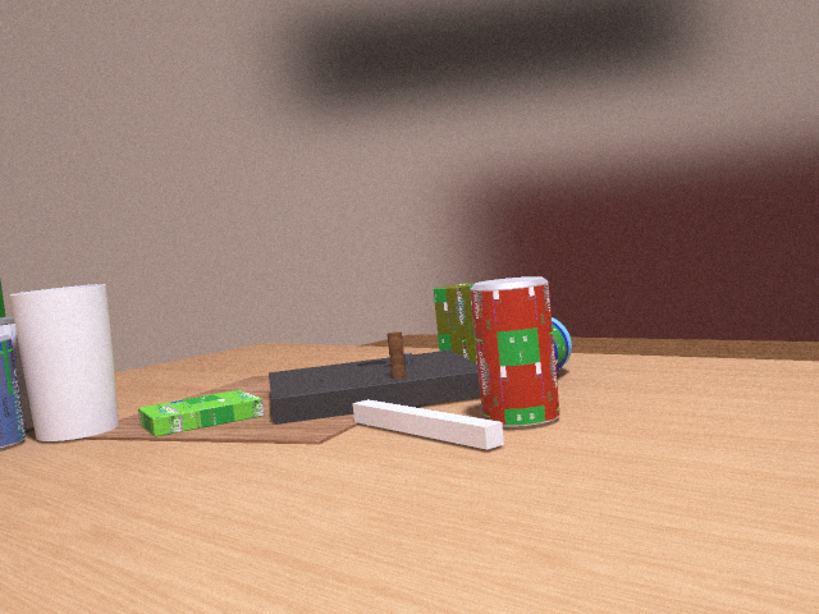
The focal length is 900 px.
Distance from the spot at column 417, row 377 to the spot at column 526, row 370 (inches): 7
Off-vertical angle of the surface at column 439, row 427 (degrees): 0
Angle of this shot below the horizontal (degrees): 5
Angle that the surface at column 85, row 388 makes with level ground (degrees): 88
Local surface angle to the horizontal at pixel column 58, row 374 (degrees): 88
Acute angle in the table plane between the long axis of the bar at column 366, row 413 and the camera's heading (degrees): 36
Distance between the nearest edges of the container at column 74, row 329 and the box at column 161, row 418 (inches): 1
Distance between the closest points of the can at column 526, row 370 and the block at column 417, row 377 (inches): 3
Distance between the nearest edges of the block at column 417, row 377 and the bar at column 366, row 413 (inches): 1
